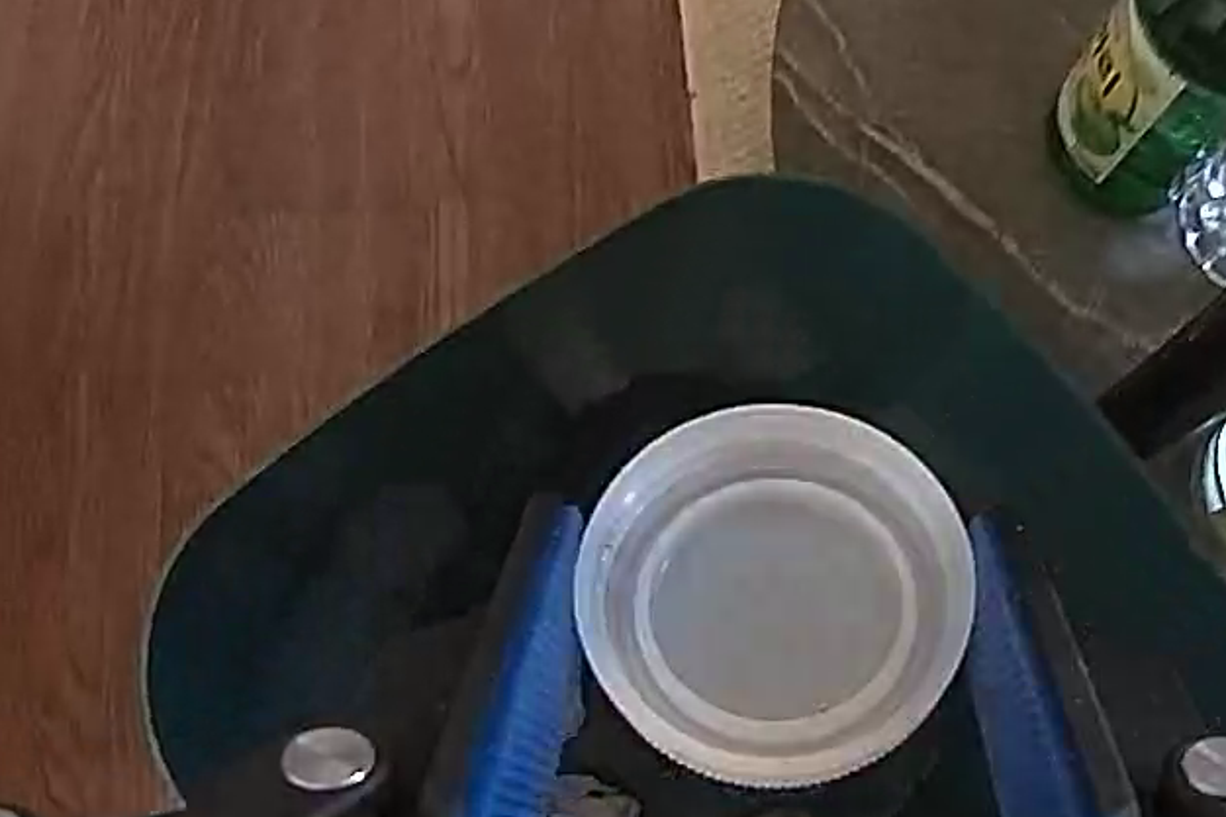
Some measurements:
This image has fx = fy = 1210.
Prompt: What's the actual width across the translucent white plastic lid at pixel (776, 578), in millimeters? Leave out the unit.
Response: 40

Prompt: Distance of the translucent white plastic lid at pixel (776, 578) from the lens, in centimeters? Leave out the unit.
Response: 11.8

